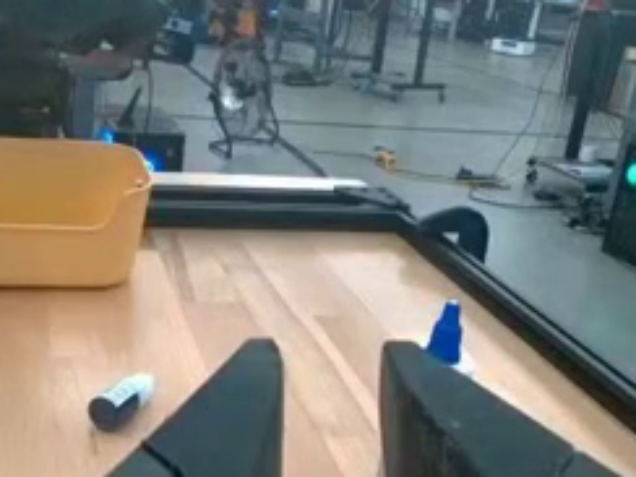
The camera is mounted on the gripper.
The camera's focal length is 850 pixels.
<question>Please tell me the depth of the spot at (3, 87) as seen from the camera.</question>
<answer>66 cm</answer>
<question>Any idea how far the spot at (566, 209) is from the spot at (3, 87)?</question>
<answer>396 cm</answer>
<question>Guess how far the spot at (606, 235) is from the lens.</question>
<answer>380 cm</answer>
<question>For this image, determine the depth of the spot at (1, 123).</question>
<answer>67 cm</answer>
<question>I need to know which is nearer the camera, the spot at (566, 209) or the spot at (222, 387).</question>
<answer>the spot at (222, 387)</answer>
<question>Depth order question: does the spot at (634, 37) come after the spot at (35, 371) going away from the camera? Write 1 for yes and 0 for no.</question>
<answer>1</answer>
